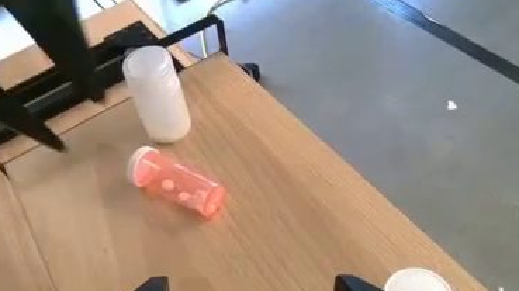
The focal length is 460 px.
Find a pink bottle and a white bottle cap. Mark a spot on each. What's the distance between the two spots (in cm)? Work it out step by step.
Pink bottle: at (155, 172), depth: about 31.4 cm
White bottle cap: at (414, 284), depth: about 17.9 cm
Difference across the image: about 13.3 cm
Depth difference = 31.4 - 17.9 = 13.5 cm
Distance = sqrt(difference across the image^2 + depth difference^2) = sqrt(13.3^2 + 13.5^2) = 19.0 cm
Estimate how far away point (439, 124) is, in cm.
153.9
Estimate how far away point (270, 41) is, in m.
1.938
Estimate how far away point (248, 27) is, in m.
2.021
